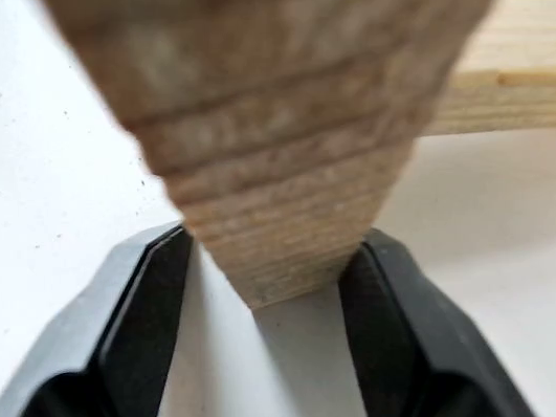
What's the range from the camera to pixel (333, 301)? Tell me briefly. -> Close to 88 millimeters.
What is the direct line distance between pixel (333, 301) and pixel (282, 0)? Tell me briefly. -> roughly 76 millimeters
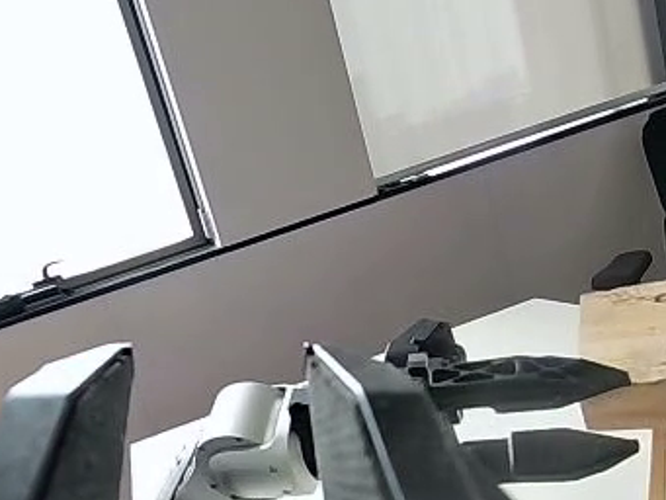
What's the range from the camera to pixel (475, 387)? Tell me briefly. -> Close to 263 millimeters.
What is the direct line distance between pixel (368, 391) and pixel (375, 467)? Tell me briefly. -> roughly 12 millimeters
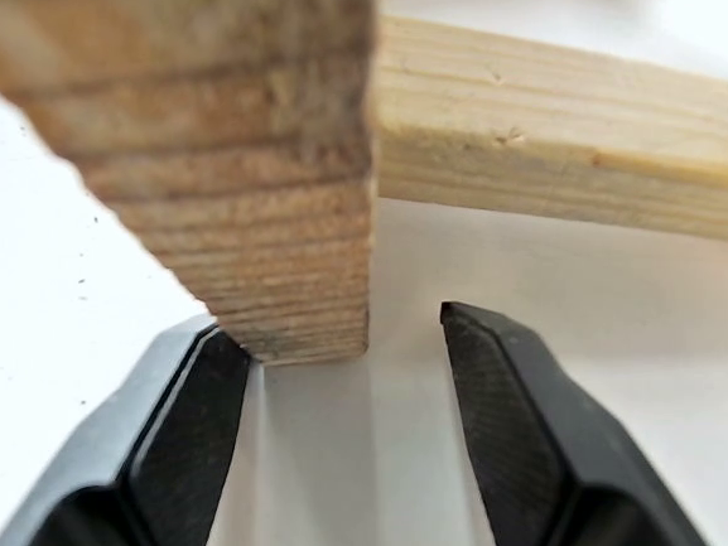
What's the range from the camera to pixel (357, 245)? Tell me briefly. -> Close to 52 millimeters.
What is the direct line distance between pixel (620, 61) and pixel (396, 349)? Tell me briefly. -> roughly 93 millimeters
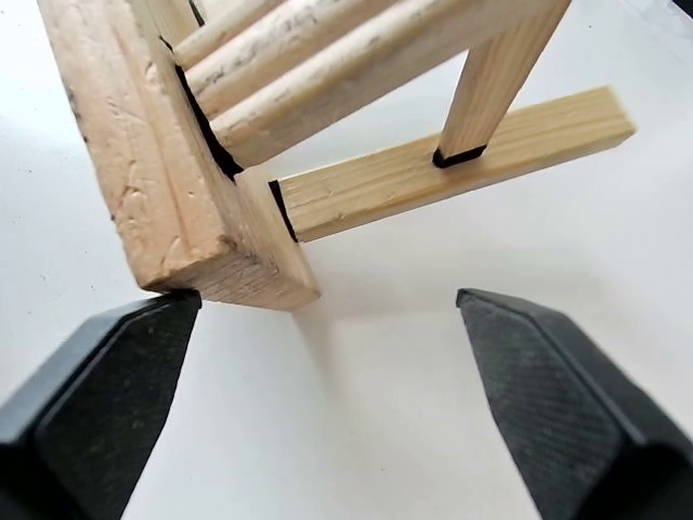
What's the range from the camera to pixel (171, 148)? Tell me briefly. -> Close to 81 millimeters.
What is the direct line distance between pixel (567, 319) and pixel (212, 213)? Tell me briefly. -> roughly 82 millimeters
